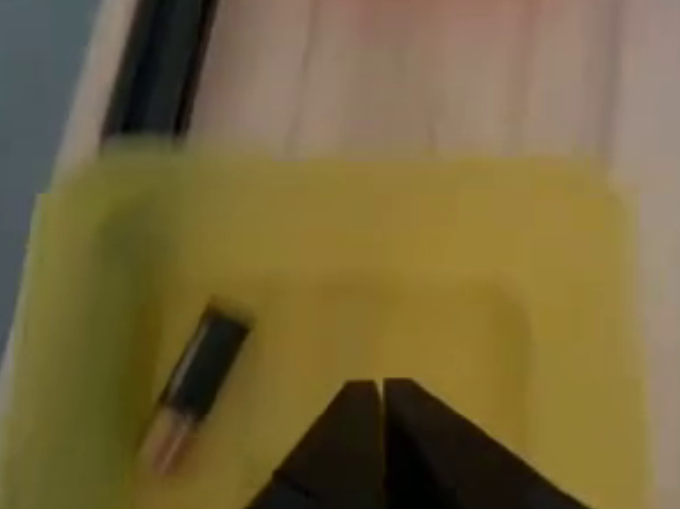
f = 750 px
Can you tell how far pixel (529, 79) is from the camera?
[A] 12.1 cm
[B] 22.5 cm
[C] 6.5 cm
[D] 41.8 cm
[B]

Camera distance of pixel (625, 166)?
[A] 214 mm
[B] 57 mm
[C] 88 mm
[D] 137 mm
[A]

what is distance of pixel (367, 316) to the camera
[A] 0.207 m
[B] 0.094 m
[A]

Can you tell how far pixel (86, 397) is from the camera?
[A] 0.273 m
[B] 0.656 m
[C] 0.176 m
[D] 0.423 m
[C]

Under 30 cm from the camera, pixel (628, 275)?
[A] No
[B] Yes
[B]

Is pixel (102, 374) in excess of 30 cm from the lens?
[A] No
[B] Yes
[A]

